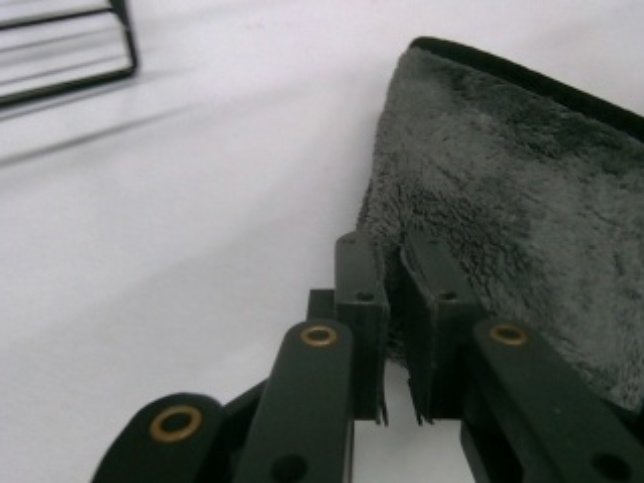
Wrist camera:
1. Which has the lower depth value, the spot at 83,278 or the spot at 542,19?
Closer: the spot at 83,278
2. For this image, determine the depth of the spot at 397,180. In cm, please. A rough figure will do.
15 centimetres or so.
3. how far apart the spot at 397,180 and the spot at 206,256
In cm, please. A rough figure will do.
roughly 7 centimetres
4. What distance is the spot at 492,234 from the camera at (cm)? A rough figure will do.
Somewhere near 15 centimetres.
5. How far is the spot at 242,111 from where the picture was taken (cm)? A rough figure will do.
Somewhere near 19 centimetres.
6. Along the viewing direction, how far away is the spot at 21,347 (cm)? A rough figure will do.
The depth is 13 centimetres.
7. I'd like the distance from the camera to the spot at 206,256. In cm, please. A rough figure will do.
That's 16 centimetres.
